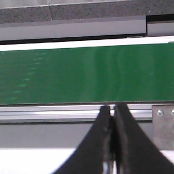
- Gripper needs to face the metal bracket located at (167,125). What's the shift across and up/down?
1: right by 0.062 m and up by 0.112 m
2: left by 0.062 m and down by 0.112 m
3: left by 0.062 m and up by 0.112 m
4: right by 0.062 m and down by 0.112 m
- 4
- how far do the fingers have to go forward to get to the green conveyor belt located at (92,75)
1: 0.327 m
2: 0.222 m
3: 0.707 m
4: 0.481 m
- 2
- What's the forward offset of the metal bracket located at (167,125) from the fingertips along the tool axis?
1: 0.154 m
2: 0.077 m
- 1
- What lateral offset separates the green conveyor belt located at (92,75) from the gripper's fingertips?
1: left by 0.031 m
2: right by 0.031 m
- 1
